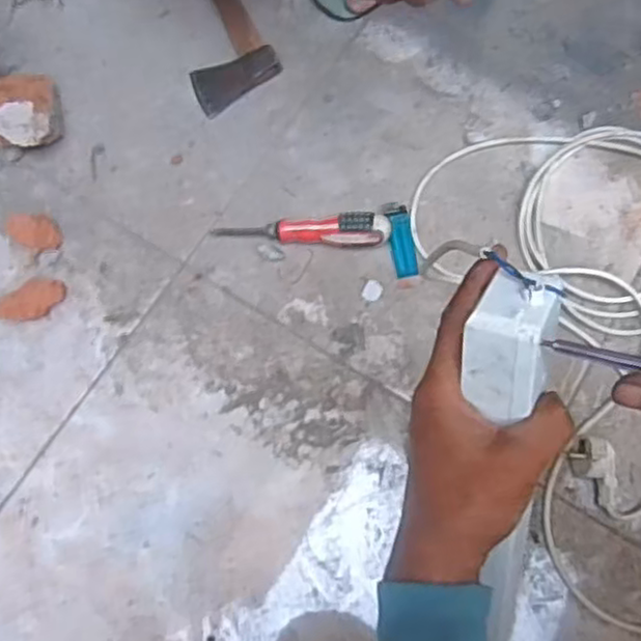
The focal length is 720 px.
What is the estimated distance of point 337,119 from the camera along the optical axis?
777 mm

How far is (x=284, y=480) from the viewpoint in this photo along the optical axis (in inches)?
27.16

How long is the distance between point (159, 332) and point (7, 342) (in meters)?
0.144

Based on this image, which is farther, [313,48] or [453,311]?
[313,48]

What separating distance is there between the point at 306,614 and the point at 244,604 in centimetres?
5.5

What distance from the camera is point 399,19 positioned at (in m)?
0.796

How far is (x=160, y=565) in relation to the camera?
2.256 ft

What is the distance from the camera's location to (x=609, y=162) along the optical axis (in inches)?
28.30

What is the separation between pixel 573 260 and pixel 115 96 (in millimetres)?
530

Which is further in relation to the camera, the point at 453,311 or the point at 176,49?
the point at 176,49

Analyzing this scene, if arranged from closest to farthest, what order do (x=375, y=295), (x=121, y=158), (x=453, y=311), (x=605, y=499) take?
(x=453, y=311) < (x=605, y=499) < (x=375, y=295) < (x=121, y=158)

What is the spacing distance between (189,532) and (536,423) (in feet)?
1.382

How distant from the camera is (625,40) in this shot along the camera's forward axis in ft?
2.486

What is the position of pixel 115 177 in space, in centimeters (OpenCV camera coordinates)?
(-21.7, -15.4, 78.8)

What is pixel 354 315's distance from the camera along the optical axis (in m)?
0.721

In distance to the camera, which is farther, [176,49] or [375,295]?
[176,49]

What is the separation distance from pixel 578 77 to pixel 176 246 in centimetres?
47.2

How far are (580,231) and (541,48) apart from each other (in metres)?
0.226

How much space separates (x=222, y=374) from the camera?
724 millimetres

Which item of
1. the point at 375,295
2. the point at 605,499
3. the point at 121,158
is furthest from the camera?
the point at 121,158

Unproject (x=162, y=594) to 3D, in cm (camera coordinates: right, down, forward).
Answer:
(-13.5, 23.6, 68.2)

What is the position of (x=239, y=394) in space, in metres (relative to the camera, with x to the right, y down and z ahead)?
(-0.076, 0.069, 0.717)

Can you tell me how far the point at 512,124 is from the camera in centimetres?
75.3
